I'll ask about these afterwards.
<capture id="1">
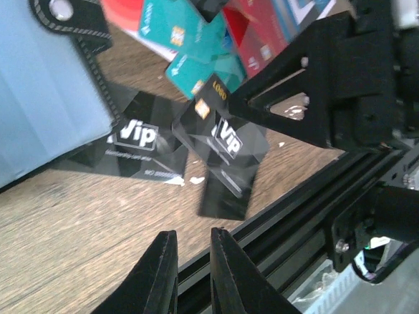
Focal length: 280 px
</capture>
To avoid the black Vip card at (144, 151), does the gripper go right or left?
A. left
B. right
B. right
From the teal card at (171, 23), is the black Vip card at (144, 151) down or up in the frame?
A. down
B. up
A. down
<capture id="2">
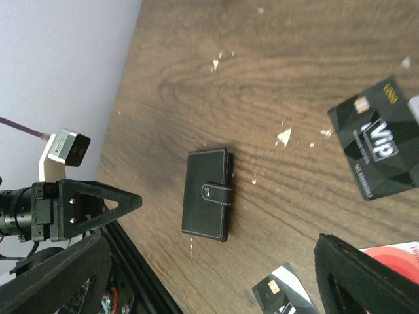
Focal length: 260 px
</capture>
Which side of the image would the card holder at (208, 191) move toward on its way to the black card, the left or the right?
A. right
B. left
A. right
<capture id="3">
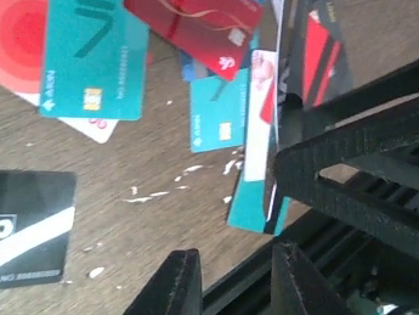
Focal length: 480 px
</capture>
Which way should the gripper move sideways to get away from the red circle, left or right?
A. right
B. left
A. right
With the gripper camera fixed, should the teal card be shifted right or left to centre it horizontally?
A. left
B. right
B. right
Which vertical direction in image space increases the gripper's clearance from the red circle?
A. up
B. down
B. down
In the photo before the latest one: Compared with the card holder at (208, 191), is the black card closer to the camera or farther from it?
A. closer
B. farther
A. closer
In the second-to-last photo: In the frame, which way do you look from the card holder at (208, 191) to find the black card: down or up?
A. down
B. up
B. up
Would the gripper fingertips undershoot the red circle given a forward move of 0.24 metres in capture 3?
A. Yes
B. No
B. No
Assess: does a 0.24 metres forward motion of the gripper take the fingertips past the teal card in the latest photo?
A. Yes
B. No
A. Yes
